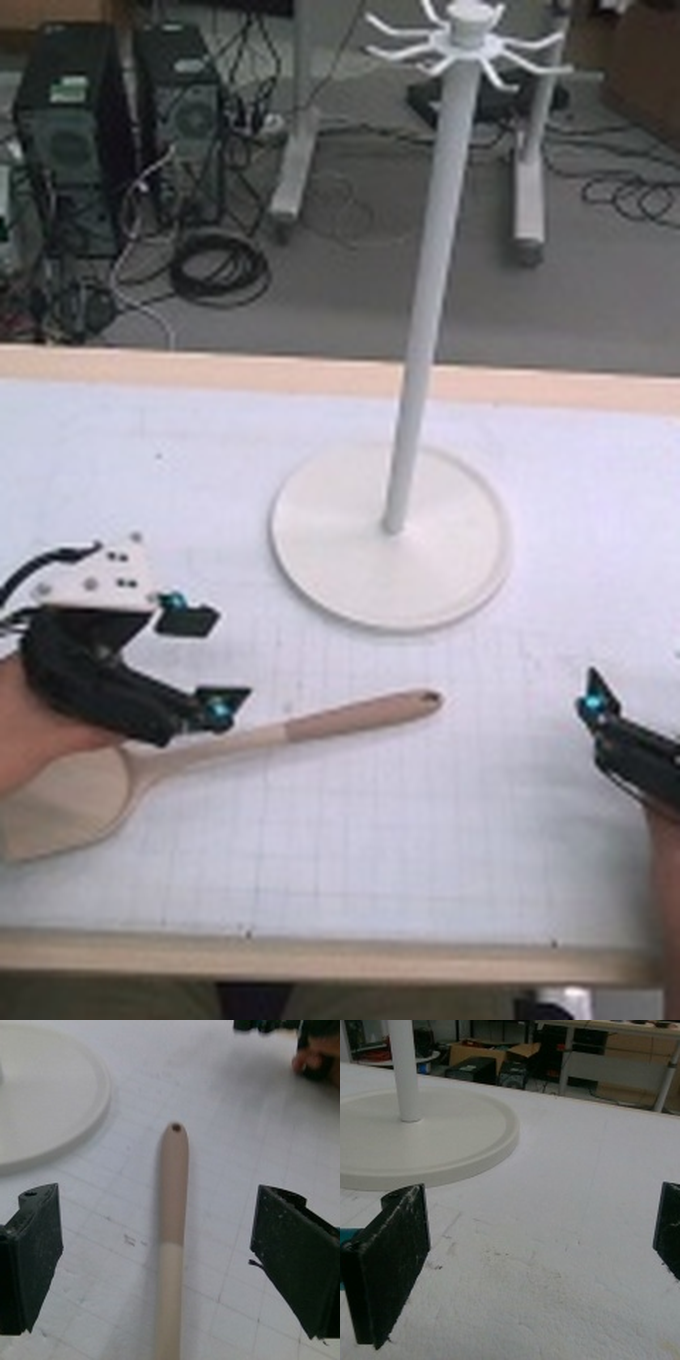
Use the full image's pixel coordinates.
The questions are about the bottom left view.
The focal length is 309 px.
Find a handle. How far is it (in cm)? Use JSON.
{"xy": [171, 1238], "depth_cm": 19.8}
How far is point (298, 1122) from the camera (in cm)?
30.0
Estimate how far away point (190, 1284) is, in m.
0.188
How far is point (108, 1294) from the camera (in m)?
0.180
